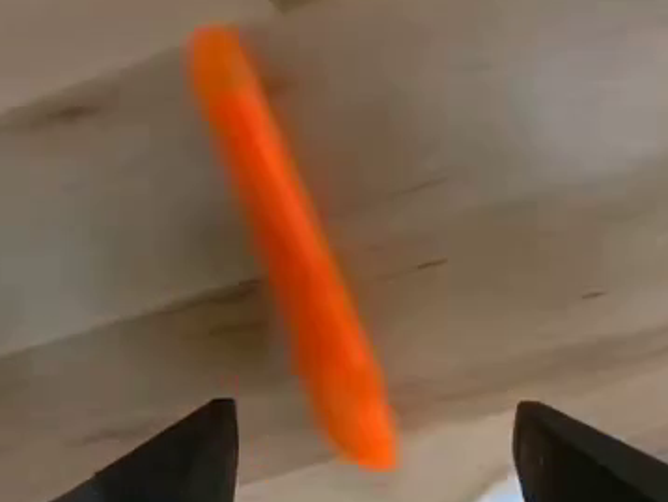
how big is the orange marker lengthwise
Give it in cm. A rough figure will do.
9 cm.
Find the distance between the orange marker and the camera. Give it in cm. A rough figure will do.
12 cm.
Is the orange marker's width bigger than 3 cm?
No.
